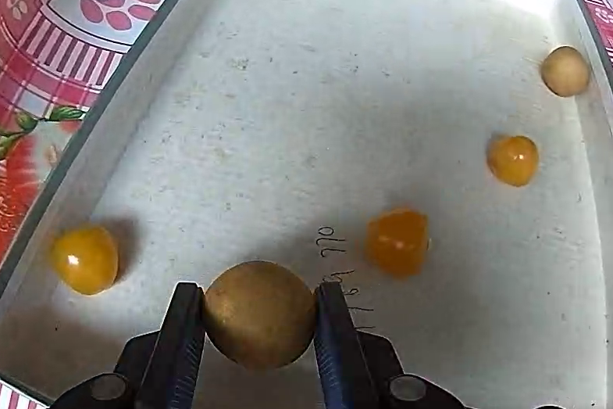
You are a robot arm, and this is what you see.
Scanning the photo from the right edge inward, does the tan round fruit at (260, 310) show up earlier than the small round orange-yellow fruit at (82, 253)?
yes
Would the small round orange-yellow fruit at (82, 253) get closer to the centre if the camera's view shifted right?
no
